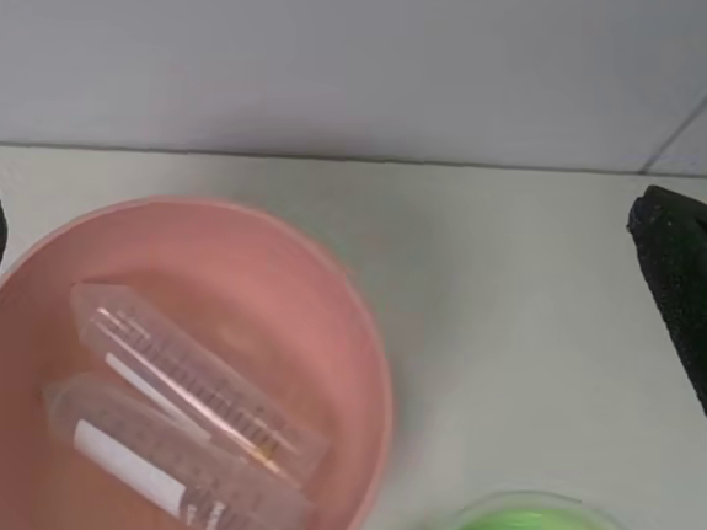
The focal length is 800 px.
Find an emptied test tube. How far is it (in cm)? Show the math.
Pixel: (198, 389)
Endpoints: (72, 293), (309, 476)
Apparent size = sqrt((309 - 72)^2 + (476 - 293)^2) = 299 px
Actual size: about 11.8 cm
Depth = focal length * actual size / apparent size = 800 * 11.8 / 299 = 31.6 cm
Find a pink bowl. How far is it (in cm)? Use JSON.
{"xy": [236, 276], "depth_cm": 33.0}
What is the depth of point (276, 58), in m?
0.327
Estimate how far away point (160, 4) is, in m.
0.298
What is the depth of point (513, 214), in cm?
39.4
